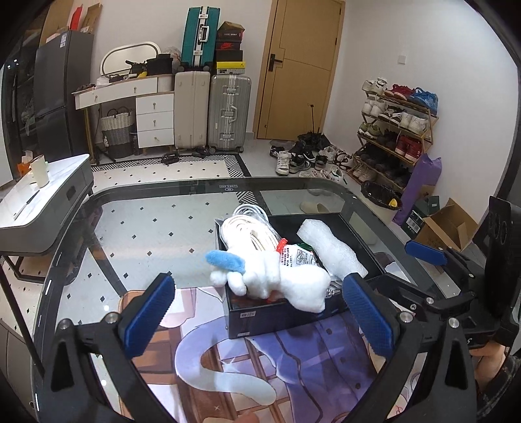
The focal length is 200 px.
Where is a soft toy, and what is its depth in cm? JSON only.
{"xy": [254, 273], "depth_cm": 14.5}
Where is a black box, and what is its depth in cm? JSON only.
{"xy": [221, 55], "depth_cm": 127.4}
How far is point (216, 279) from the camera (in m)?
0.15
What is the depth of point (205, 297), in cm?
22.0
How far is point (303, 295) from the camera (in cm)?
13.9
